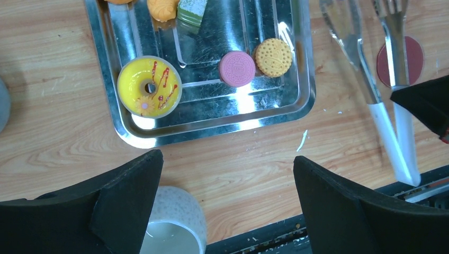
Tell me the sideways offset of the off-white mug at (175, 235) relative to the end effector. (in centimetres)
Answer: left 6.7 centimetres
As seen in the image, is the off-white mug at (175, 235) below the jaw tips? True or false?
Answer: true
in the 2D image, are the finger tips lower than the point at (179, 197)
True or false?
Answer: false
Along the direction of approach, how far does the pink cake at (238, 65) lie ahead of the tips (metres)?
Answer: 0.160 metres
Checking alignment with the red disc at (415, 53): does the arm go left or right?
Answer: right
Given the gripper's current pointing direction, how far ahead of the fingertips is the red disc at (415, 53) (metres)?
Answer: 0.239 metres
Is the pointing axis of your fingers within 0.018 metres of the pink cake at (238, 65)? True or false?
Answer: false
